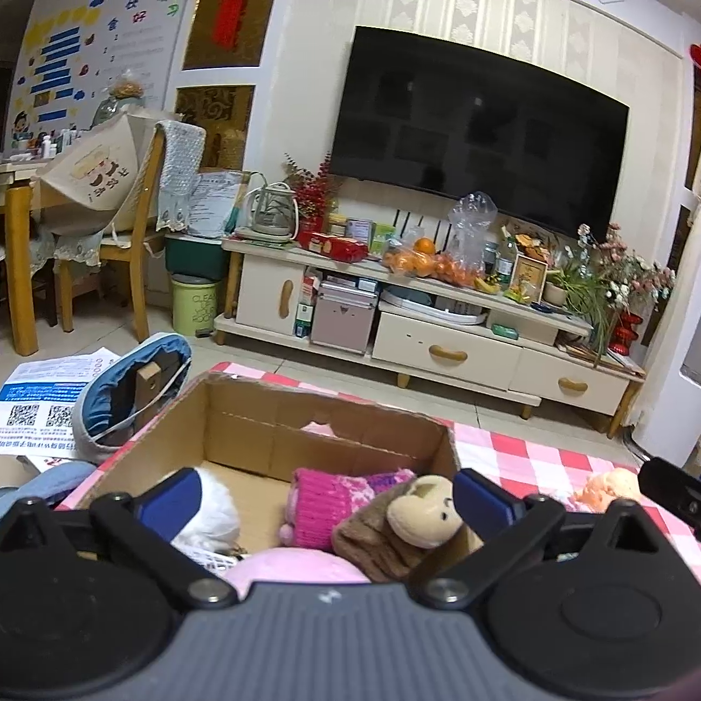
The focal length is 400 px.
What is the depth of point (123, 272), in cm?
153.7
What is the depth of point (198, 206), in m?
1.406
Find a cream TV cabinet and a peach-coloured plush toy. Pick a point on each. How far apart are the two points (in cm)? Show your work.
Cream TV cabinet: pixel (439, 351), depth ≈ 126.2 cm
Peach-coloured plush toy: pixel (606, 486), depth ≈ 30.6 cm
Gap across the image ≈ 19.9 cm
Depth gap = 126.2 − 30.6 = 95.6 cm
Total distance = √(gap across the image² + depth gap²) = √(19.9² + 95.6²) = 97.6 cm
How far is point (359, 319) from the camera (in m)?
1.265
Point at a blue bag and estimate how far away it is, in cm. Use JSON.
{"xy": [127, 394], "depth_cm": 45.0}
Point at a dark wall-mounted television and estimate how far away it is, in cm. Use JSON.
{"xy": [477, 130], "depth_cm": 115.7}
